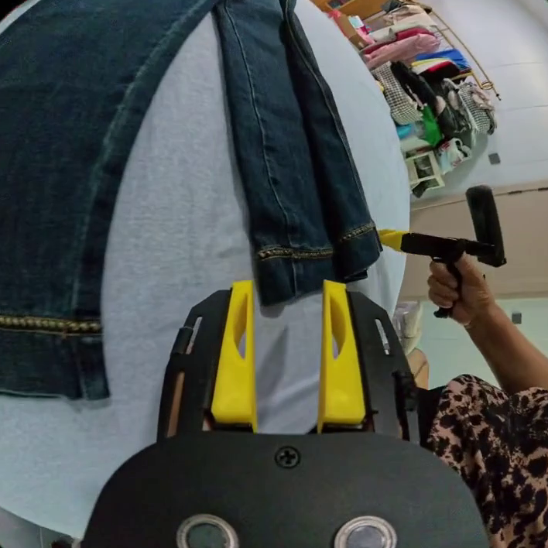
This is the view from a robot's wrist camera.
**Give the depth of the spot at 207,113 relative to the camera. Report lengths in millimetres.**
170 mm.

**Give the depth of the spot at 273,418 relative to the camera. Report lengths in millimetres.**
192 mm.

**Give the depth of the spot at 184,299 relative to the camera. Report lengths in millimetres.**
153 mm.

